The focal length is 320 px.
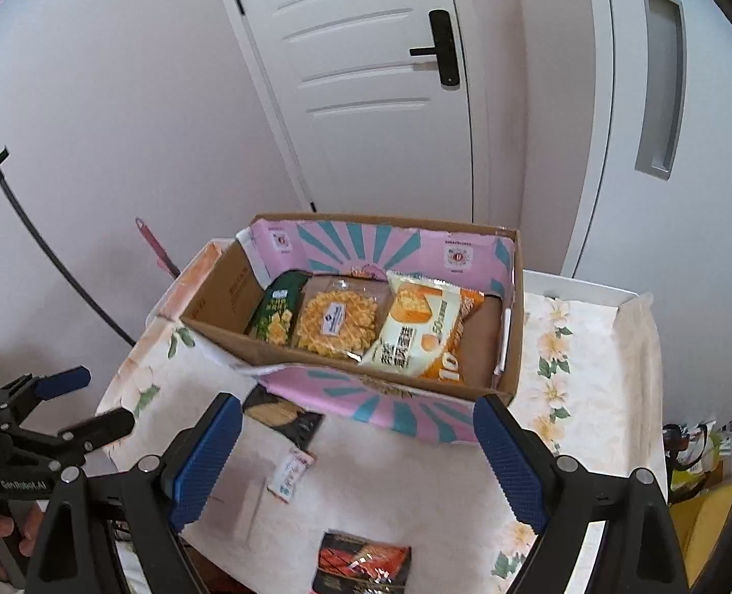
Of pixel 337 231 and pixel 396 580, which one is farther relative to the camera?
pixel 337 231

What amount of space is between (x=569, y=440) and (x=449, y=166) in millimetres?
1063

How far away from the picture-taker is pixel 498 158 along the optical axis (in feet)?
3.19

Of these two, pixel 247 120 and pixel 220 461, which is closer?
pixel 220 461

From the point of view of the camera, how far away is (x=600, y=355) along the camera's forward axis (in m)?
0.27

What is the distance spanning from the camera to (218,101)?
884 millimetres

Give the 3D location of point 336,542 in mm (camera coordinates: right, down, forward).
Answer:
(-23, 200, 197)

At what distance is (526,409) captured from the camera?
0.26m

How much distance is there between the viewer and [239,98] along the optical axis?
96.3cm

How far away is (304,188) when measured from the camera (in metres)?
1.40

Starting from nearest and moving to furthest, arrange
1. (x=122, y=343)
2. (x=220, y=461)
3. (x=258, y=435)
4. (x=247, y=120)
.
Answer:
(x=220, y=461)
(x=258, y=435)
(x=122, y=343)
(x=247, y=120)

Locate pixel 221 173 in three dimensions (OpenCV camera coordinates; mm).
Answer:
(-525, -461, 999)

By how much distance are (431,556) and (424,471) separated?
0.08 m

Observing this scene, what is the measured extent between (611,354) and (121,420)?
0.44 meters

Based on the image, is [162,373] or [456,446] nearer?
[456,446]

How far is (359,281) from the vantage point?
39.1 centimetres

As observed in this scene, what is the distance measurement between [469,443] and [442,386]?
0.328ft

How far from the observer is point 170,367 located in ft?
1.24

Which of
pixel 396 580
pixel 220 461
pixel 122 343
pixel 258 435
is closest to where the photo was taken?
pixel 220 461

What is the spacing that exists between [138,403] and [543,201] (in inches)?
30.88

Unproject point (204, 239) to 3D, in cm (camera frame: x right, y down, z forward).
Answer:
(-57.1, -21.0, 99.5)

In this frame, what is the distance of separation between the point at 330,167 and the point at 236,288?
3.490ft

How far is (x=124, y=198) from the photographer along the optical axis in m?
0.67
